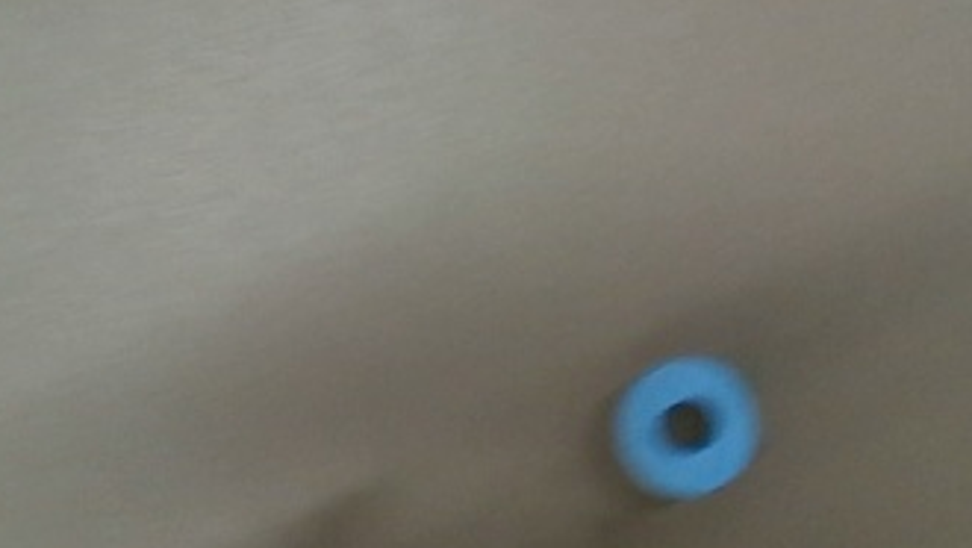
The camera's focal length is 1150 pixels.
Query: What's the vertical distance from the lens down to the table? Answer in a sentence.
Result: The lens's height over the table is 21.6 centimeters.
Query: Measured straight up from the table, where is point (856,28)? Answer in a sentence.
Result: Point (856,28) is 0.0 centimeters above the table.
